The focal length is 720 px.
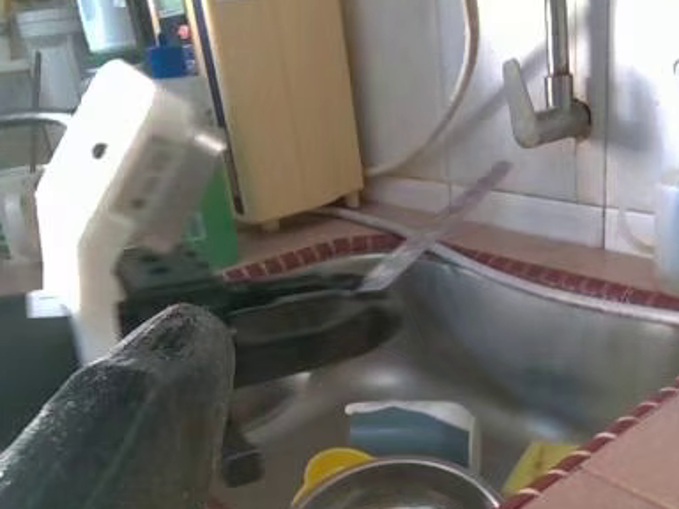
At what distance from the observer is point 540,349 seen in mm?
560

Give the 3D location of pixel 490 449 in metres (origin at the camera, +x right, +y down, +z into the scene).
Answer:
(0.125, 0.162, 0.569)

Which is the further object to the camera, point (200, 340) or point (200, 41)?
point (200, 41)

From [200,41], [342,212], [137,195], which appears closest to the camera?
[137,195]

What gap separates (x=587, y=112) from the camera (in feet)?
1.874

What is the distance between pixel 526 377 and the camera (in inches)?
22.93

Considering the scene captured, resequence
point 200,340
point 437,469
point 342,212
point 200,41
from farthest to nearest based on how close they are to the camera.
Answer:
point 342,212 > point 200,41 > point 437,469 > point 200,340

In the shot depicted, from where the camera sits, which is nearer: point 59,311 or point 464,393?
point 59,311

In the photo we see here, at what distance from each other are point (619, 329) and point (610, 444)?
179mm

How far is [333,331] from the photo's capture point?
262 millimetres

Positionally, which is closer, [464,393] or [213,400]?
[213,400]

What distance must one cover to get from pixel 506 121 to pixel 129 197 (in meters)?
0.496

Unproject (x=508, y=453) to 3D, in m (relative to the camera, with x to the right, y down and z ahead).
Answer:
(0.139, 0.163, 0.563)

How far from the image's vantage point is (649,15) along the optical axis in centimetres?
51.2

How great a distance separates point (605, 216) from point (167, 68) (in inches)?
15.53

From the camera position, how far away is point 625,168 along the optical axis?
560 mm

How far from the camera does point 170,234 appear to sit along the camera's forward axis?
0.232 metres

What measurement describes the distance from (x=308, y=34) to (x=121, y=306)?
569 millimetres

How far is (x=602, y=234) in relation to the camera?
59.1 cm

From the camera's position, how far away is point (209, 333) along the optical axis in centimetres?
9.4

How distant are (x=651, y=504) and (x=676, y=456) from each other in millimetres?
39

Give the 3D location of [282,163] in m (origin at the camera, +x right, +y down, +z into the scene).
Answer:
(-0.056, -0.090, 0.733)

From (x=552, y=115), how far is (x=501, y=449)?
0.273 meters
